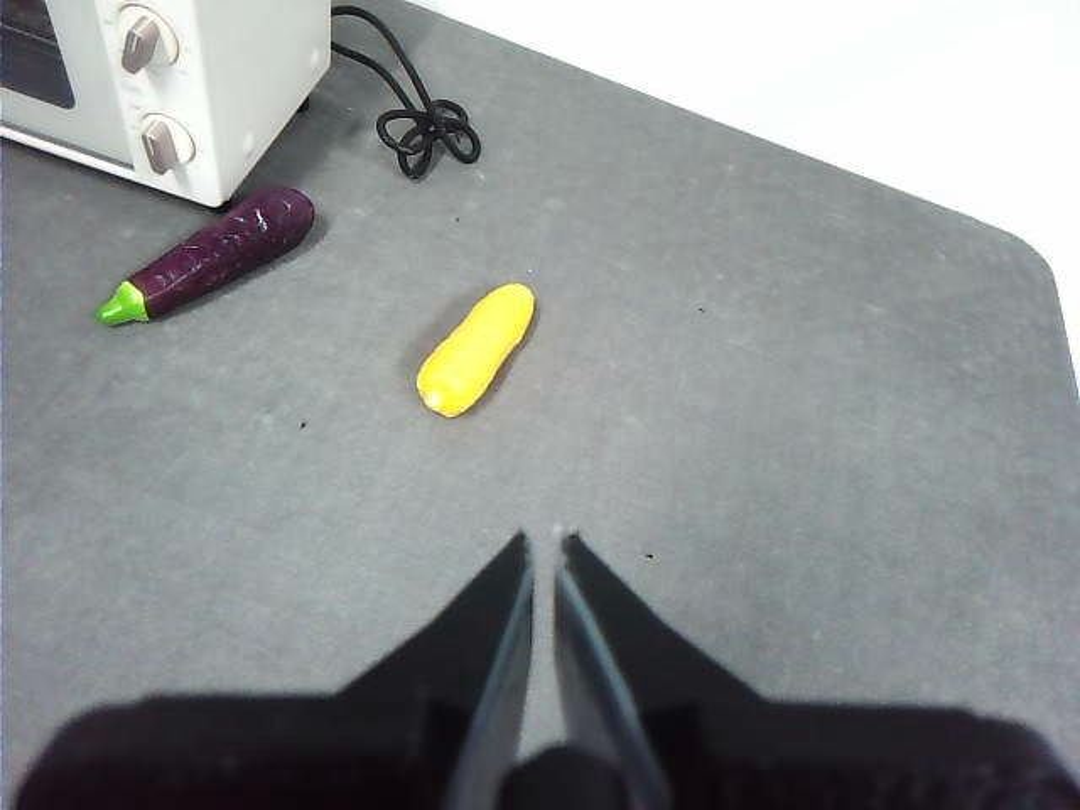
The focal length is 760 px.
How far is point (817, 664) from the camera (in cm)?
49.6
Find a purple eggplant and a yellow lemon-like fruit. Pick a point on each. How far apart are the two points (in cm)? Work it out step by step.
Purple eggplant: at (211, 253), depth ≈ 52.0 cm
Yellow lemon-like fruit: at (476, 348), depth ≈ 52.1 cm
Offset in the image plane ≈ 19.1 cm
Depth offset = 52.1 - 52.0 = 0.1 cm
Total distance = √(offset in the image plane² + depth offset²) = √(19.1² + 0.1²) = 19.1 cm
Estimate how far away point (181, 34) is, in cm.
44.1
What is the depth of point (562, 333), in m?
0.601
